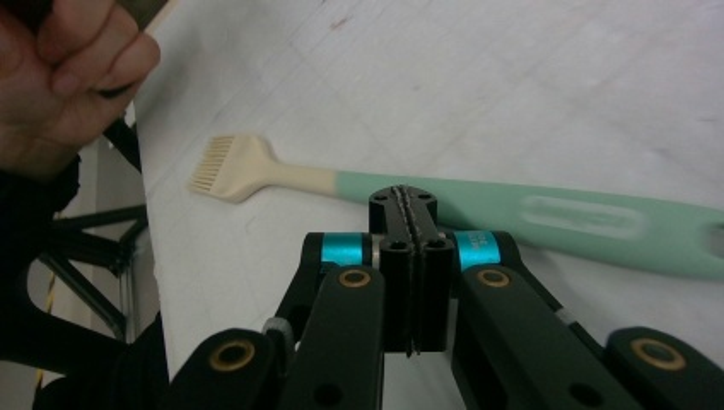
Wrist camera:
Measure how far the surface at x=234, y=262 and the surface at x=615, y=149 are from each other.
A: 280 millimetres
B: 136 millimetres
Answer:
B: 136 millimetres
Find the depth of the surface at x=665, y=284.
A: 19 millimetres
B: 10 millimetres
C: 76 millimetres
D: 38 millimetres
Answer:
C: 76 millimetres
The surface at x=72, y=330 farther than the surface at x=313, y=93 by?
A: 56 millimetres
B: 113 millimetres
C: 229 millimetres
Answer:
C: 229 millimetres
So how far away from us is the surface at x=234, y=262 in this picture?
A: 153 millimetres
B: 635 millimetres
C: 312 millimetres
Answer:
A: 153 millimetres
